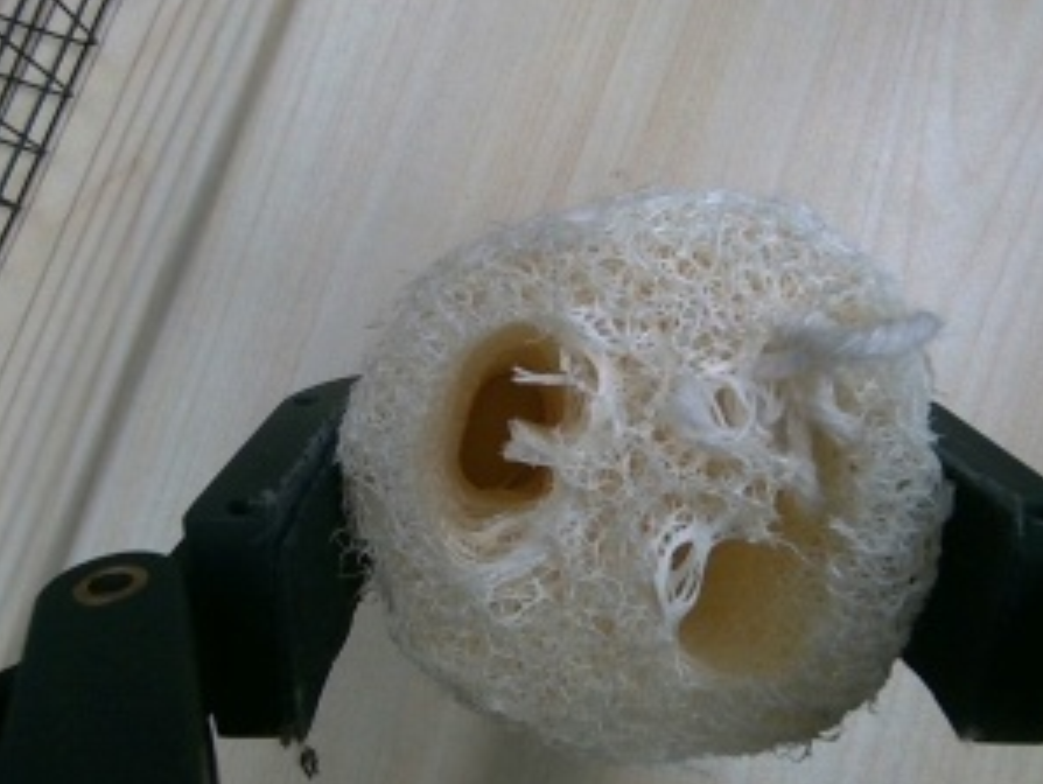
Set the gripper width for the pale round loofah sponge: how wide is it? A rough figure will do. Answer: 2 inches
